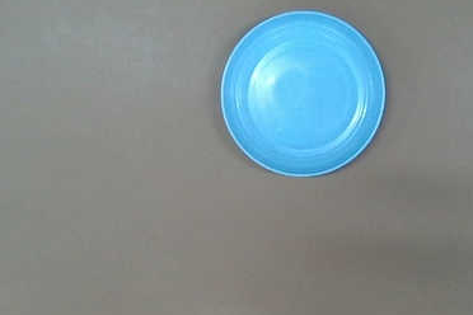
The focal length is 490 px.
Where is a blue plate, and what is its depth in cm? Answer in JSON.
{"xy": [303, 80], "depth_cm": 61.8}
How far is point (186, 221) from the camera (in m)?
0.654
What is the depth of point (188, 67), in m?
0.626
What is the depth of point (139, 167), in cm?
64.6
